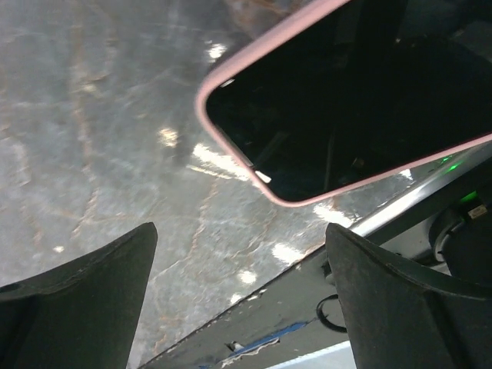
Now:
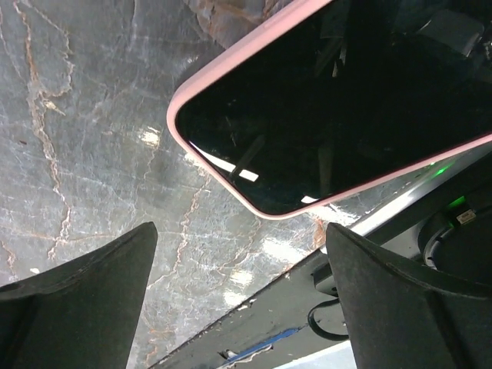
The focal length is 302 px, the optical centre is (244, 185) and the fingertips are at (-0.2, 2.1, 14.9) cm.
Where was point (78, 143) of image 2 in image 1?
[110, 125]
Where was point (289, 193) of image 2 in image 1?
[306, 180]
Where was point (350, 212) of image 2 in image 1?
[364, 204]
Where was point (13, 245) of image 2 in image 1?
[41, 223]
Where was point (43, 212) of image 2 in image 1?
[71, 191]
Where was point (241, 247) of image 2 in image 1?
[255, 235]
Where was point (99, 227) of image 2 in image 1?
[122, 208]
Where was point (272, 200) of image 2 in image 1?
[290, 186]
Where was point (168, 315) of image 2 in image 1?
[180, 302]
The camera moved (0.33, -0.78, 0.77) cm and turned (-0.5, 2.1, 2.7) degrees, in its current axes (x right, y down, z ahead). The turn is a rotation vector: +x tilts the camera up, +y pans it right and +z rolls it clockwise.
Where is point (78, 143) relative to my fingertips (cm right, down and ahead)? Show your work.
Match in image 1: (110, 125)
Lens distortion: small, but there's too little parallax to triangulate reliably
Depth ≈ 13.1 cm
Right of the camera = (x − centre x) × depth ÷ focal length = (78 − 244) × 13.1 ÷ 302 = -7.2 cm
Down from the camera = (y − centre y) × depth ÷ focal length = (143 − 185) × 13.1 ÷ 302 = -1.8 cm
From the fingertips = (right, down, depth) − fingertips = (-7.2, -1.8, 13.1) − (-0.2, 2.1, 14.9) = (-7.0, -3.9, -1.8) cm
Between the fingers? no
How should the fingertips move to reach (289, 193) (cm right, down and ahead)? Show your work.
Match in image 1: (306, 180)
Lens distortion: small
Corrected for the turn = (306, 180) rotated by (0.5, -2.1, -2.7) degrees = (294, 175)
Shift in y = 175 − 193 = -18 px
Pixels from centre = 175 − 185 = -10 px
Depth = (focal length × move down − pixels from centre × move ahead) ÷ shift = (302 × (-0.78) − (-10) × 0.77) ÷ (-18) = (-235.56 − (-7.7)) ÷ (-18) = -227.86 ÷ (-18) = 12.7 cm
Right of the camera = (x − centre x) × depth ÷ focal length = (289 − 244) × 12.7 ÷ 302 = 1.9 cm
Down from the camera = (y − centre y) × depth ÷ focal length = (193 − 185) × 12.7 ÷ 302 = 0.3 cm
From the fingertips = (right, down, depth) − fingertips = (1.9, 0.3, 12.7) − (-0.2, 2.1, 14.9) = (2.1, -1.8, -2.2) cm
Between the fingers? no
